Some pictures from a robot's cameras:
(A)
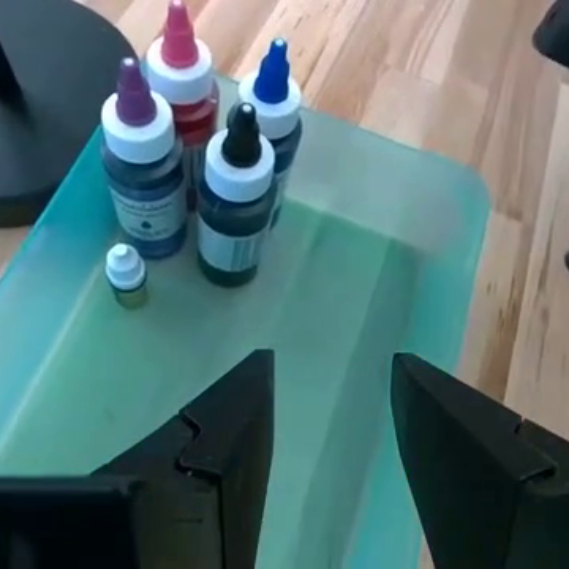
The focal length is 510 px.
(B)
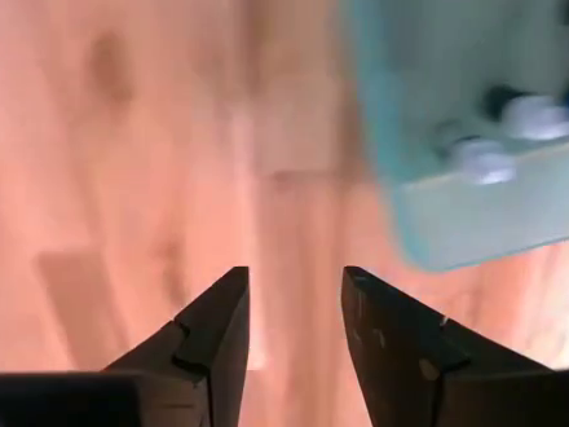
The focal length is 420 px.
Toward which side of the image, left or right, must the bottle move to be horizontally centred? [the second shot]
Left
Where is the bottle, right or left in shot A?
Left
